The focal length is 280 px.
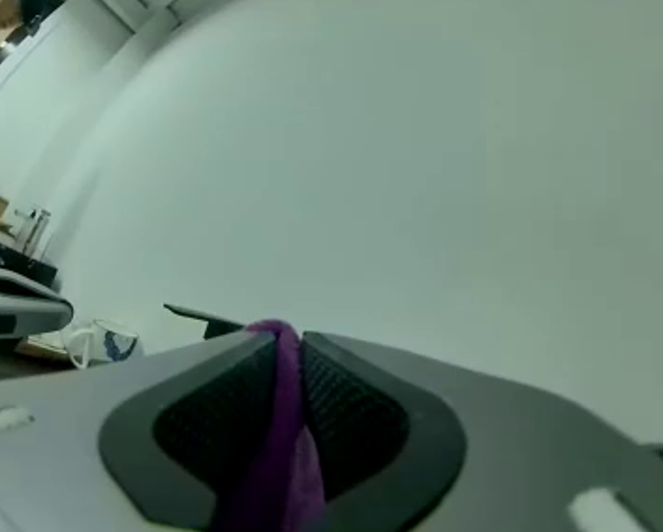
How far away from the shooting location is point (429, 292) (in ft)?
0.860

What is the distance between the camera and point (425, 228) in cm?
28.1

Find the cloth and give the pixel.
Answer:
[269, 480]

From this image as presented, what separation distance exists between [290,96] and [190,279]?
1.217ft

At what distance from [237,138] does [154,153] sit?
357 millimetres

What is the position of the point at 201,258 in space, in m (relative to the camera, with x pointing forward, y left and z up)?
(0.409, 0.196, 0.005)

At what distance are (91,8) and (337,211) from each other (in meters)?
2.775

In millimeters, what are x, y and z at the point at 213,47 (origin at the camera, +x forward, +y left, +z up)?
(810, 446, 819)

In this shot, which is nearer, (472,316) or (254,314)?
(472,316)

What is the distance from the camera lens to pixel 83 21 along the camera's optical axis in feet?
3.732

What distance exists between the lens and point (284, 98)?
466 mm

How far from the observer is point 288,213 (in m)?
0.364

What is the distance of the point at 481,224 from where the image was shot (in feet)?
0.845

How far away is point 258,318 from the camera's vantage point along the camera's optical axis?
1.082 feet

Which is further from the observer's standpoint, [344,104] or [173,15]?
[173,15]

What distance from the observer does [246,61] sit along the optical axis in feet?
2.014

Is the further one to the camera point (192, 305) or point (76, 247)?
point (76, 247)

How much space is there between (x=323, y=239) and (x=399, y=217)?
0.088m
